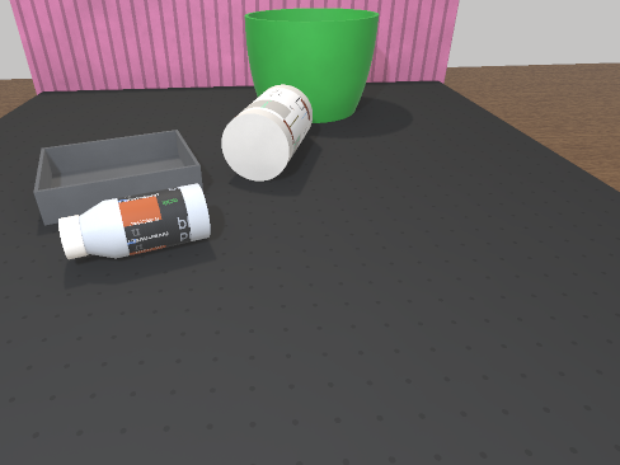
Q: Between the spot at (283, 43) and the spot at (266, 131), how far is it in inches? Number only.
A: 7.1
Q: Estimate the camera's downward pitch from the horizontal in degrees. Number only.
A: 32
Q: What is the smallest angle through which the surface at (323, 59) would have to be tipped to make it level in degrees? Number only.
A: 85
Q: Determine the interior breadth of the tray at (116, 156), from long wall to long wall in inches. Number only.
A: 4.0
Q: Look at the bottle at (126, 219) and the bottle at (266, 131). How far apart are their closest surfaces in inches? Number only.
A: 3.5
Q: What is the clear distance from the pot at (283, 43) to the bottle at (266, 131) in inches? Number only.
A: 0.5
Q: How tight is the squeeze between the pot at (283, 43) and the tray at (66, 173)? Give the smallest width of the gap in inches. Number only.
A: 6.2
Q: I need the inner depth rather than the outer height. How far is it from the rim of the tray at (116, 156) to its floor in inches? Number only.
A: 1.1
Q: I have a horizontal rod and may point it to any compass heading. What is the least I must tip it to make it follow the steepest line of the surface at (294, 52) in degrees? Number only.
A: 86
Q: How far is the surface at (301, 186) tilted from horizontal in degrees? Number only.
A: 0
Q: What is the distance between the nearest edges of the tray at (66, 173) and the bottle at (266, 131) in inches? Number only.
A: 1.2
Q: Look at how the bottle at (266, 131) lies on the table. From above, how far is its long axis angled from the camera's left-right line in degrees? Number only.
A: 78
